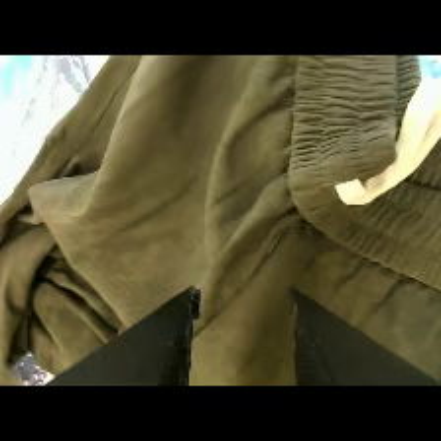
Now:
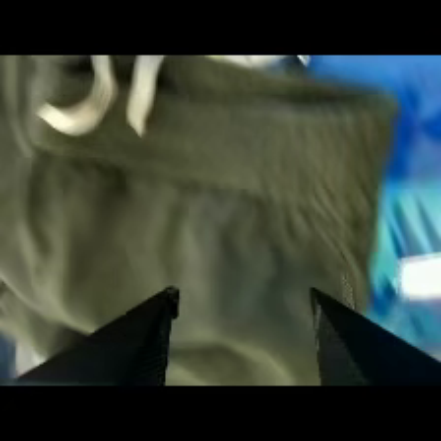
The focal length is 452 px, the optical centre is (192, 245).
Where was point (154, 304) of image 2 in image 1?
on the gripper
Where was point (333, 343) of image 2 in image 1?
on the gripper
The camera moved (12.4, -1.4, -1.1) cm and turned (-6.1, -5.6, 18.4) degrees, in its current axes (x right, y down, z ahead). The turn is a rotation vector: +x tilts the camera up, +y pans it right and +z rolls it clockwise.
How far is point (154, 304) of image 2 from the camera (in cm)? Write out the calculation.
In image 1: it moves with the camera, so can't triangulate
Depth by eye ~ 14.9 cm
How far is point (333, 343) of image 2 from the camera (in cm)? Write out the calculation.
In image 1: it moves with the camera, so can't triangulate
Depth by eye ~ 13.8 cm
